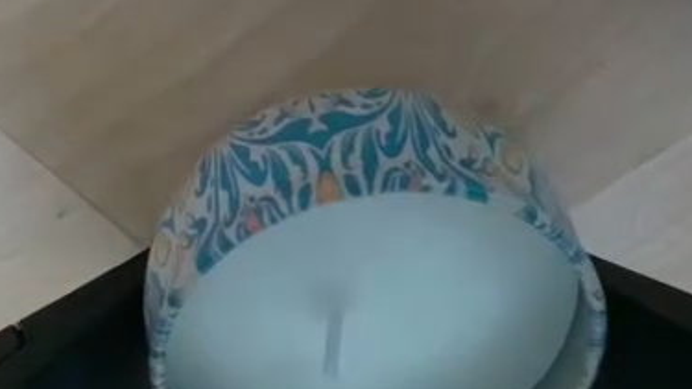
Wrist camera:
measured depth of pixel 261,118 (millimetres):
82
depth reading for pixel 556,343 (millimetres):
89
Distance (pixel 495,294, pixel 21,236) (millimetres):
74
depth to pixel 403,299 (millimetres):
82
